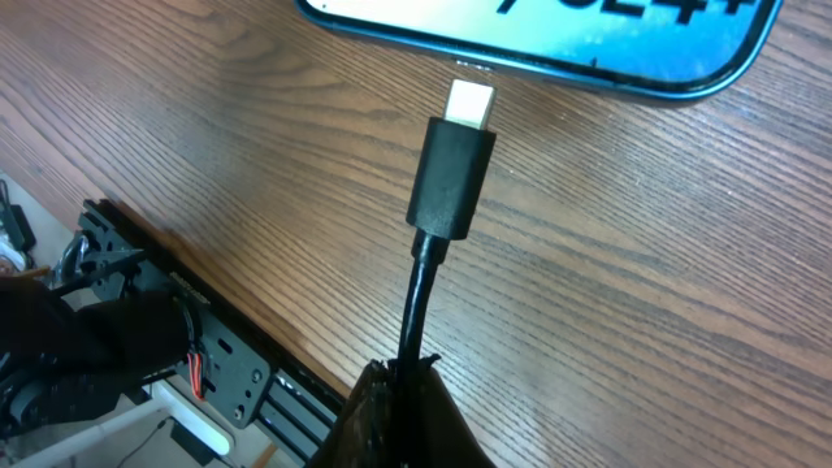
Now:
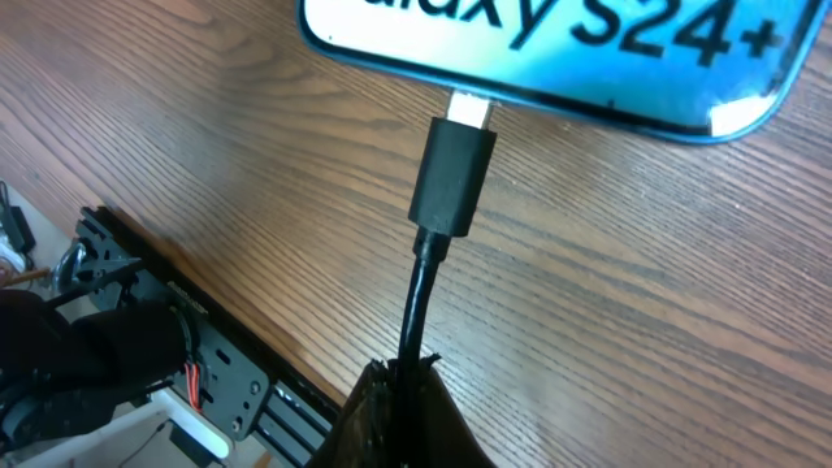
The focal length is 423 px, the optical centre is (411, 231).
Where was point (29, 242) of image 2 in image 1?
[29, 240]
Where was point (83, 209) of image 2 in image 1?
[86, 202]
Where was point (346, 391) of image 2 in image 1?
[346, 380]
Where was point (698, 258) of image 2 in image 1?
[692, 243]
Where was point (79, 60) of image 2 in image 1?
[81, 54]
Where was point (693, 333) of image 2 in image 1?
[687, 318]
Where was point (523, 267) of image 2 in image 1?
[520, 254]
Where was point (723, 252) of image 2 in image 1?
[716, 238]
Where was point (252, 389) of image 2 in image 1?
[254, 377]
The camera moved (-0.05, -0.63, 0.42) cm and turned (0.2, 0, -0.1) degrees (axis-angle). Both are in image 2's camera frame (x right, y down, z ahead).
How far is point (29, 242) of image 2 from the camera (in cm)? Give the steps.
Same point in image 1: (29, 240)
Lens distortion: small
Corrected for the turn = (29, 240) rotated by (-0.2, 0, 0.1) degrees = (29, 241)
Parallax in y = 241 − 242 = -1 px, too small to triangulate
Estimated depth ≈ 200.2 cm
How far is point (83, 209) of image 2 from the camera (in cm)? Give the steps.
Same point in image 1: (86, 202)
Lens distortion: small
Corrected for the turn = (86, 202) rotated by (-0.2, 0, 0.1) degrees = (86, 203)
Parallax in y = 203 − 209 = -6 px, too small to triangulate
Estimated depth ≈ 38.4 cm
